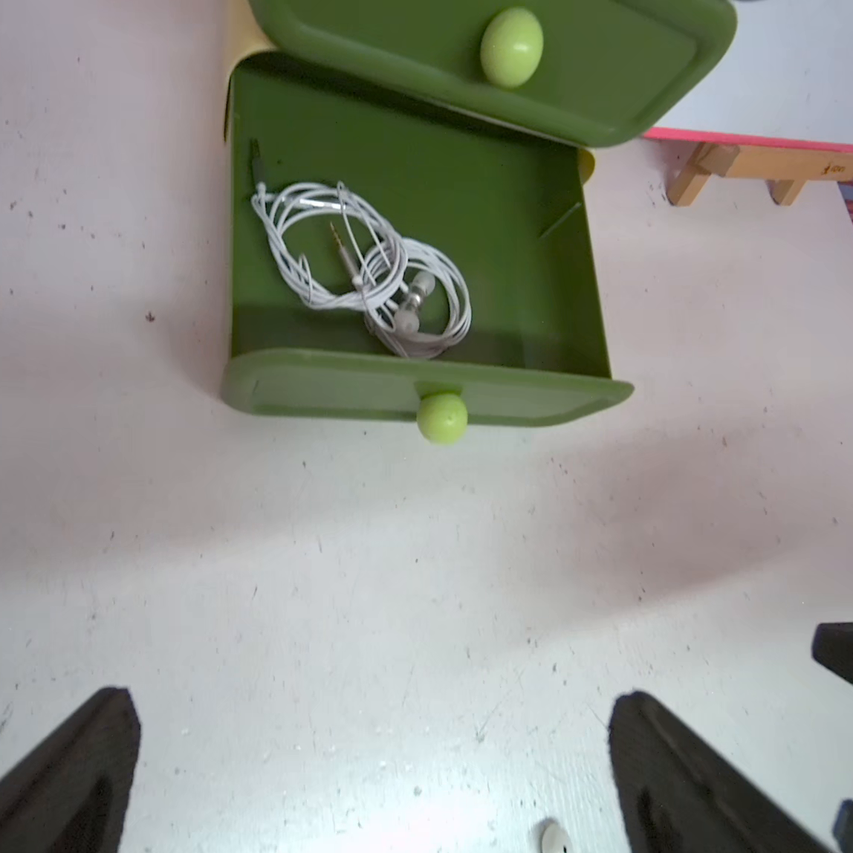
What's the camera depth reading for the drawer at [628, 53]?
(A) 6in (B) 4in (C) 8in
C
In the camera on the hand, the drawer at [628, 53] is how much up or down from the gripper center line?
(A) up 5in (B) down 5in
A
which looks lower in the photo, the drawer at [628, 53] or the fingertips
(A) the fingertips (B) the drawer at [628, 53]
A
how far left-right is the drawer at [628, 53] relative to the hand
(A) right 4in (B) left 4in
A
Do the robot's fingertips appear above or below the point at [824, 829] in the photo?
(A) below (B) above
B
